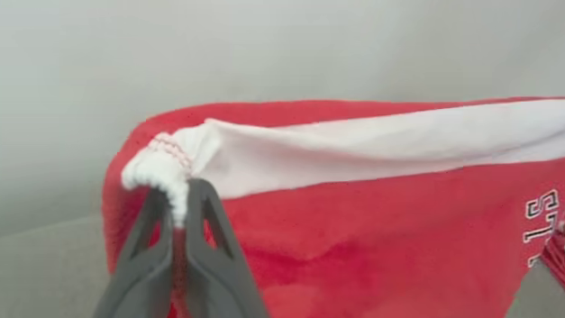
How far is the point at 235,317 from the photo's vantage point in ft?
0.221

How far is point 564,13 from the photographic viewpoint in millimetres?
756

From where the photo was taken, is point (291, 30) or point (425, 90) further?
point (425, 90)

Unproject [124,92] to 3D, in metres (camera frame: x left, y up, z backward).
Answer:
(0.149, 0.064, -0.402)

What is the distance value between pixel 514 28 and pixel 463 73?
8.7 centimetres

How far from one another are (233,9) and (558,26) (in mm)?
595

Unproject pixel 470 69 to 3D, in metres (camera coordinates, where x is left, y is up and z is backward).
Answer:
(-0.273, 0.134, -0.734)

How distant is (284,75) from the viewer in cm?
51.2

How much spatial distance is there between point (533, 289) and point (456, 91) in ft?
1.353

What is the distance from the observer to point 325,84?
0.568 meters

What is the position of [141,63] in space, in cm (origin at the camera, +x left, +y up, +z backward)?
(12.7, 8.8, -38.9)

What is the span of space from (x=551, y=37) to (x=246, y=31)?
575 mm

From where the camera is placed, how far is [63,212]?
475 millimetres

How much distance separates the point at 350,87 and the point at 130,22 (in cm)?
32.8

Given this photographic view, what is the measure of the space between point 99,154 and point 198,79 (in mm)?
132

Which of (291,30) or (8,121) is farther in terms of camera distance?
(291,30)

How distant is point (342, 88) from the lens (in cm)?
59.3

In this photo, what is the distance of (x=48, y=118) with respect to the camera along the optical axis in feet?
1.221

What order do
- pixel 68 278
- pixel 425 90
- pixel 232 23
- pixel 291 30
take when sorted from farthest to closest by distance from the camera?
pixel 425 90
pixel 291 30
pixel 232 23
pixel 68 278

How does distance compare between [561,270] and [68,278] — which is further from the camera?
[561,270]

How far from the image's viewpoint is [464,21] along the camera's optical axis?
0.623m

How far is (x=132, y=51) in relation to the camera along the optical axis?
1.227 feet

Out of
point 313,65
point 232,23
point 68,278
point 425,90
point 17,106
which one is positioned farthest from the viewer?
point 425,90
